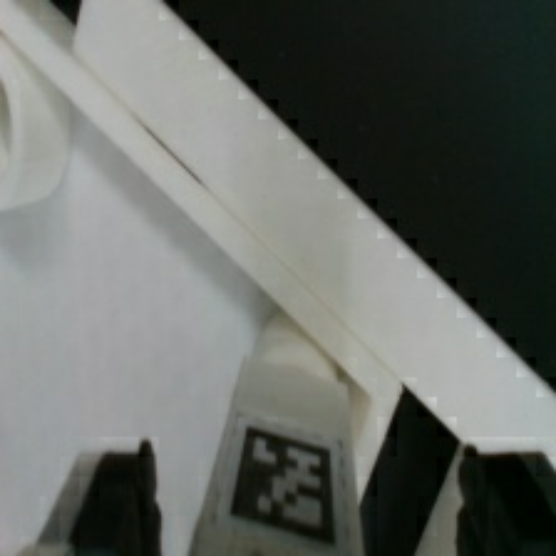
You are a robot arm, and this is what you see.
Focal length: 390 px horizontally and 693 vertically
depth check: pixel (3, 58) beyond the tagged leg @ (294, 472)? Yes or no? yes
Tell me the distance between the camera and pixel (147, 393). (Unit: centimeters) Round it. 16
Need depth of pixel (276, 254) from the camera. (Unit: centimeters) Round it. 12
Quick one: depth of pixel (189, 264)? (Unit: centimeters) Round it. 15
